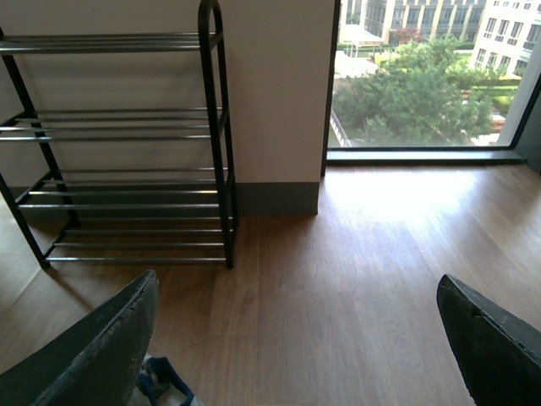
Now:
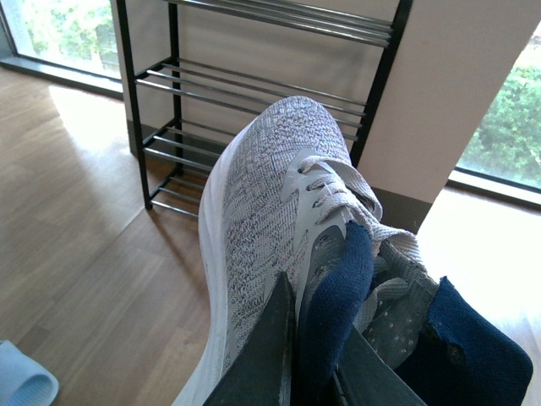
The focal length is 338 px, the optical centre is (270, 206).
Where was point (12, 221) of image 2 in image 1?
out of view
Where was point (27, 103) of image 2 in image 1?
out of view
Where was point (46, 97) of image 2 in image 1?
out of view
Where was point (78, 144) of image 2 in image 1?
out of view
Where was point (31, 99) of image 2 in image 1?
out of view
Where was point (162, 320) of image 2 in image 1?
hidden
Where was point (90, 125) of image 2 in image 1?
out of view
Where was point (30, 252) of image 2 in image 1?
out of view
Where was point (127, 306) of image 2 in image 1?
hidden
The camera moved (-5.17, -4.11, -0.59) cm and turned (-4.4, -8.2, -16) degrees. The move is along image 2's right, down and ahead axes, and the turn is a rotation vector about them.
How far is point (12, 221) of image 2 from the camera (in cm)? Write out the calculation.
Same point in image 1: out of view, so can't triangulate
Estimated depth ≈ 83.1 cm
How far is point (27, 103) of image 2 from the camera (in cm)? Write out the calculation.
Same point in image 1: out of view, so can't triangulate
Estimated depth ≈ 128.0 cm
